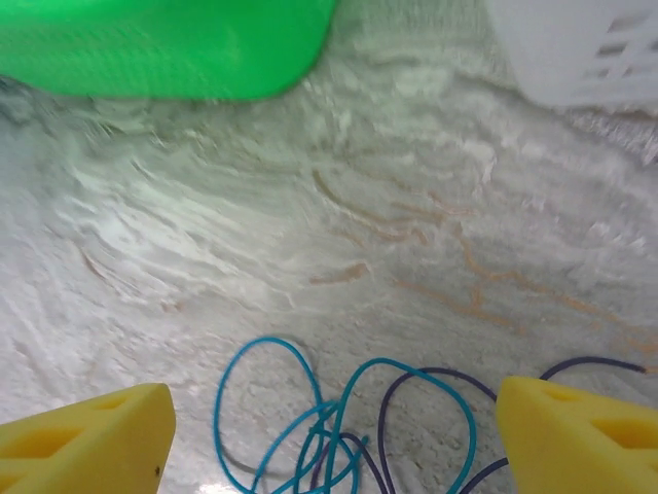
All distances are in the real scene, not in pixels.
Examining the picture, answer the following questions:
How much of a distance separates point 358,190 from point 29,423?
130 mm

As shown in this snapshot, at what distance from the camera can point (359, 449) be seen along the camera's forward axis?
14.0cm

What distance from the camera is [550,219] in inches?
5.57

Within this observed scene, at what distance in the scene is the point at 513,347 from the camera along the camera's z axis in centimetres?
13.4

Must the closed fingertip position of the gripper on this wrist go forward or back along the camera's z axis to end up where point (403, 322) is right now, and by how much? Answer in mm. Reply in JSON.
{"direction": "forward", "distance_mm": 55}

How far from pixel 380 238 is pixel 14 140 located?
0.845ft

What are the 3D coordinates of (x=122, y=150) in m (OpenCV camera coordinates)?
(-0.117, -0.054, 0.224)

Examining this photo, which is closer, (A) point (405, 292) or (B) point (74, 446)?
(B) point (74, 446)

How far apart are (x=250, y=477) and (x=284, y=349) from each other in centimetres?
4.9

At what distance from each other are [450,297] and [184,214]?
0.429 ft

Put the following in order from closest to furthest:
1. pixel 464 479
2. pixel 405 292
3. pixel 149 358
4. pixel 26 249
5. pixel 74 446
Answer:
pixel 74 446 → pixel 464 479 → pixel 405 292 → pixel 149 358 → pixel 26 249

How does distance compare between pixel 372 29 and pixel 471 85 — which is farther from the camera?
pixel 372 29

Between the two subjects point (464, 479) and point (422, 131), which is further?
point (422, 131)

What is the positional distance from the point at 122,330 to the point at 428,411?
0.143 metres

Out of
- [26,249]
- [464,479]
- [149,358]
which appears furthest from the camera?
[26,249]

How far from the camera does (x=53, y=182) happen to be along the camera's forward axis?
0.776 ft

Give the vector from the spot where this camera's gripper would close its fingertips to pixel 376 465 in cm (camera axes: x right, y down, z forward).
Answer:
(1.5, 4.0, 4.5)

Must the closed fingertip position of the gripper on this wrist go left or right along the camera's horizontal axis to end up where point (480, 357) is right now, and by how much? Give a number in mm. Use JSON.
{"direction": "right", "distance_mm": 50}

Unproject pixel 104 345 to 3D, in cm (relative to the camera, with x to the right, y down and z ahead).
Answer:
(-10.8, 4.7, 19.1)

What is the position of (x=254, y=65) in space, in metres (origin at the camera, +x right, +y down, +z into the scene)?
(-0.031, -0.075, 0.164)

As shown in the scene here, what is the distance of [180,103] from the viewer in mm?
219

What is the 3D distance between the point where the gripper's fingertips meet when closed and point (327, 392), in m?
0.060

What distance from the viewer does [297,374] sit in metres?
0.156

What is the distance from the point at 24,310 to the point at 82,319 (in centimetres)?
4.4

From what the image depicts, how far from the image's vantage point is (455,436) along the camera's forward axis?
133 mm

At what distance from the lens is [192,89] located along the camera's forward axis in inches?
7.37

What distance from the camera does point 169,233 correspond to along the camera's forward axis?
0.646 feet
